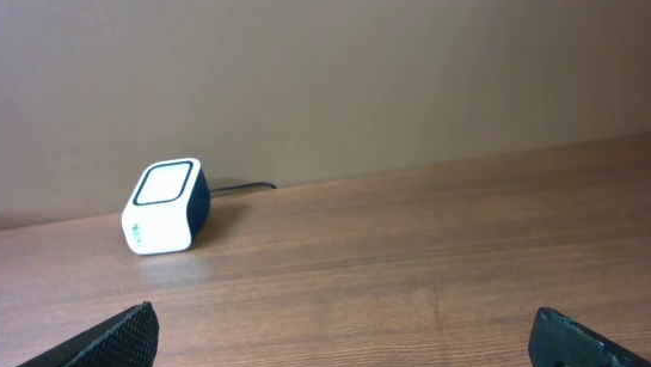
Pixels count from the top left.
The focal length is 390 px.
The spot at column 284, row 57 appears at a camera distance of 22.2 inches.
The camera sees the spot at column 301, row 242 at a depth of 19.1 inches.
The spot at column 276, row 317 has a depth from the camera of 14.6 inches.
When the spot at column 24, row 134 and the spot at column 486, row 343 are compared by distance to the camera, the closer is the spot at column 486, row 343.
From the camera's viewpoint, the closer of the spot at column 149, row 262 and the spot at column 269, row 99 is the spot at column 149, row 262.
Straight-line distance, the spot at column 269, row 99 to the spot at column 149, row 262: 11.0 inches.
